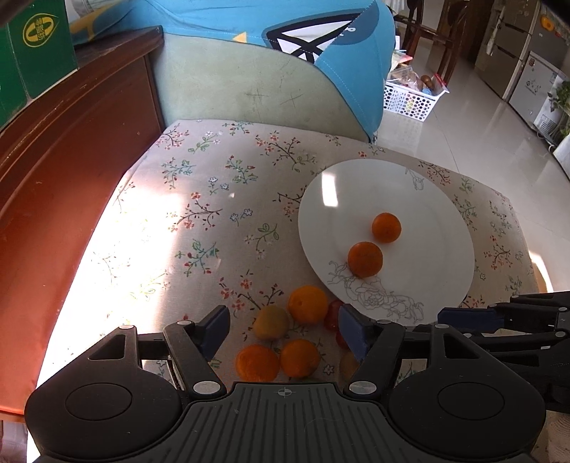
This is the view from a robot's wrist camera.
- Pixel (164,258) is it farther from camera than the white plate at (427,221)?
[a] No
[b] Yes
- a
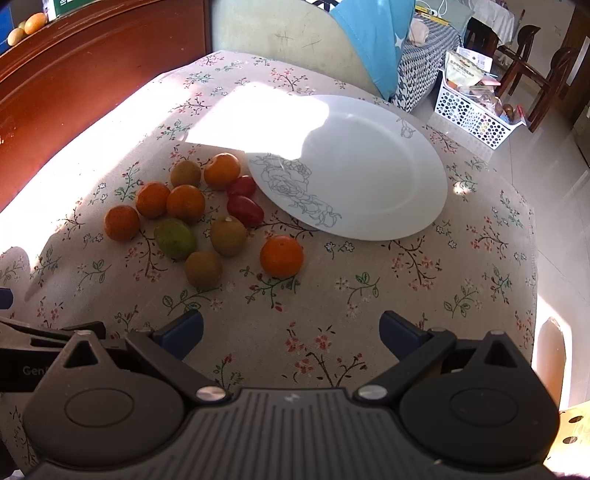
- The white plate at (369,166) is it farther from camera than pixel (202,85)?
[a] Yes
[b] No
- b
